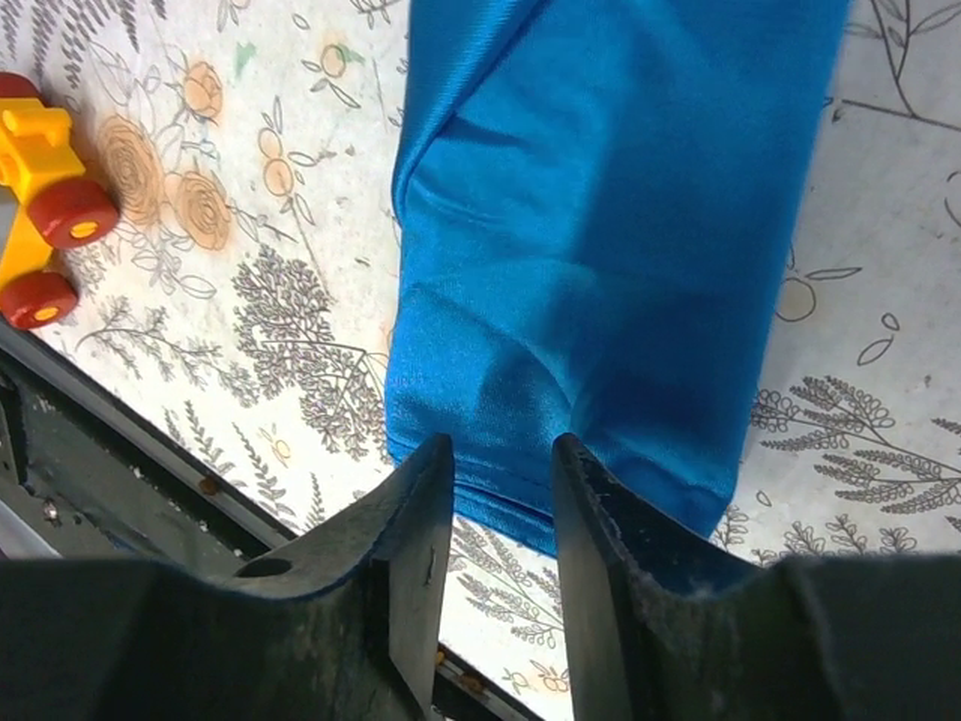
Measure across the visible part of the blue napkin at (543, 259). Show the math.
Actual size ≈ 8.8 cm
Endpoints: (402, 244), (779, 285)
Size in the image = √((779 - 402)² + (285 - 244)²) = 379 px
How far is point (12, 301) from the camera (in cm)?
26.9
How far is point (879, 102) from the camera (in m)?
0.116
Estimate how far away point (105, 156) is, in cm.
24.1
